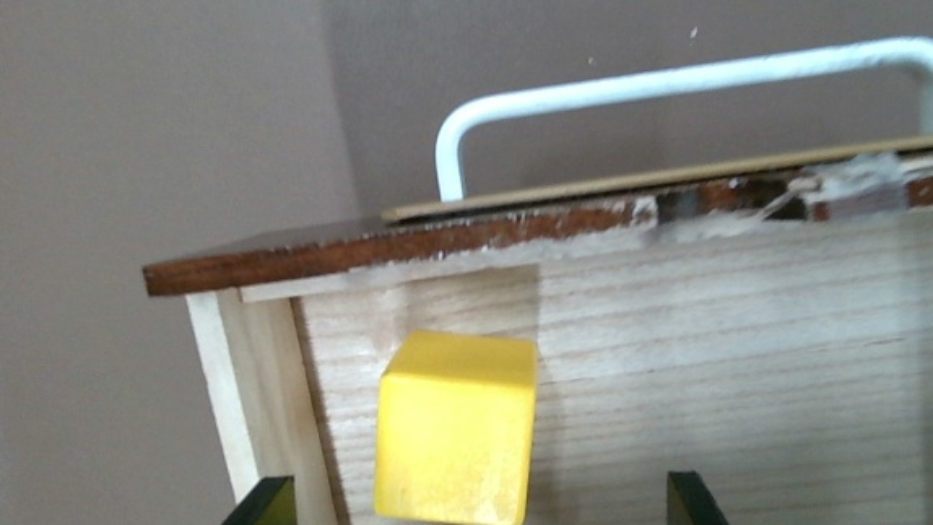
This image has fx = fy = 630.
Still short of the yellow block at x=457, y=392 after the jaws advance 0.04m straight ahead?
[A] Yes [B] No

B

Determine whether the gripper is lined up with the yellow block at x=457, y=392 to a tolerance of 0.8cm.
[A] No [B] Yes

A

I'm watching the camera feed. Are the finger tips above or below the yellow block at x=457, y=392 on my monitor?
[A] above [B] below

B

